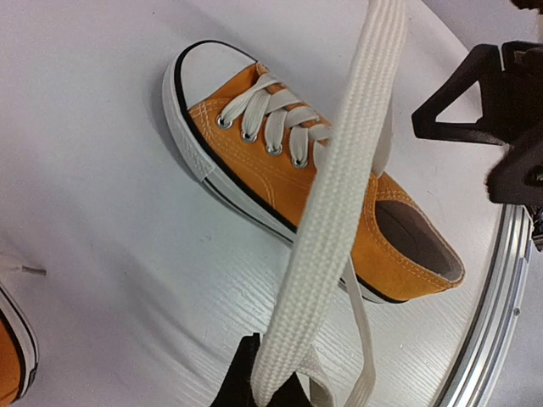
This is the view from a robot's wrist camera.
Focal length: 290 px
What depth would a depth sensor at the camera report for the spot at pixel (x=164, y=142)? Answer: 7.6 in
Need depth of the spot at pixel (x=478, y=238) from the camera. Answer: 11.2 in
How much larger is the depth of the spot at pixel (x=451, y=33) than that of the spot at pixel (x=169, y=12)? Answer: 8.0 in
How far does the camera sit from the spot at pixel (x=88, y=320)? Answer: 5.8 in
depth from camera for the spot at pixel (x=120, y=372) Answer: 5.7 in
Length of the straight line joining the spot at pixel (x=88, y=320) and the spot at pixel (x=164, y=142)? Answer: 5.2 in
